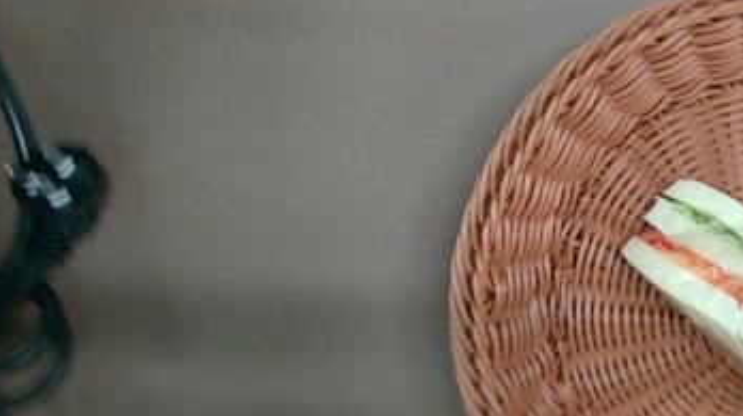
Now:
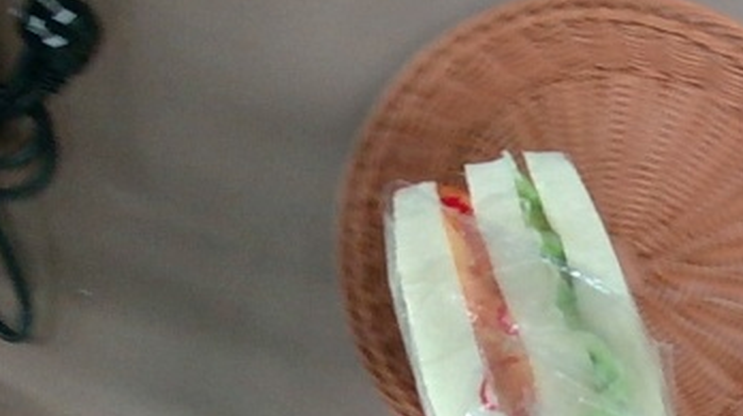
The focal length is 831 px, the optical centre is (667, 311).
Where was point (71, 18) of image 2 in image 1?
[71, 169]
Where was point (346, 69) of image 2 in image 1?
[412, 157]
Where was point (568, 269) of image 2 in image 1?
moved
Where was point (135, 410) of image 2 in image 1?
out of view
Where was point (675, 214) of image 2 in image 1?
out of view
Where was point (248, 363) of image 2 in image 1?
out of view
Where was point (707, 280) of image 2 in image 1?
out of view
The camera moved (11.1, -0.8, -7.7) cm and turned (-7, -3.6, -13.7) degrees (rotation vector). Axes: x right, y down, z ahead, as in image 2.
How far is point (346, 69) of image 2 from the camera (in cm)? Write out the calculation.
Match in image 1: (412, 157)
Lens distortion: small
Without the rotation = (412, 157) rotated by (7, 3.6, 13.7) degrees = (516, 2)
Shift in x = 516 - 346 = 170 px
Pixels from centre = 516 - 667 = -151 px
Depth = (focal length * move right - pixels from centre * move ahead) / shift = (831 * 11.1 - (-151) * (-7.7)) / 170 = (9224.1 - 1162.7) / 170 = 8061.4 / 170 = 47.4 cm
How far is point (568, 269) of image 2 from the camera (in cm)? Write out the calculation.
Match in image 1: it moved, so can't triangulate
Depth by eye: about 15.6 cm
